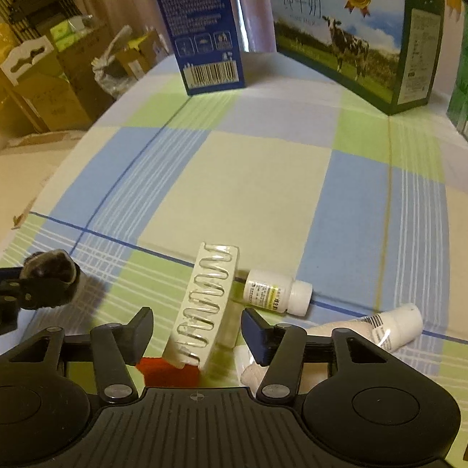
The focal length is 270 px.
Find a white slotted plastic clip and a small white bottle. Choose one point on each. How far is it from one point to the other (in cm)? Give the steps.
White slotted plastic clip: at (198, 322), depth ≈ 16.1 cm
Small white bottle: at (278, 293), depth ≈ 17.8 cm
Difference across the image ≈ 5.7 cm
Depth difference = 17.8 − 16.1 = 1.7 cm
Total distance = √(difference across the image² + depth difference²) = √(5.7² + 1.7²) = 5.9 cm
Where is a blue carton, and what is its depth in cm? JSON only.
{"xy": [202, 30], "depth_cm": 27.1}
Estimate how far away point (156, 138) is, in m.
0.332
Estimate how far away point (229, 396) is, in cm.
5.7
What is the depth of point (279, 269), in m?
0.209
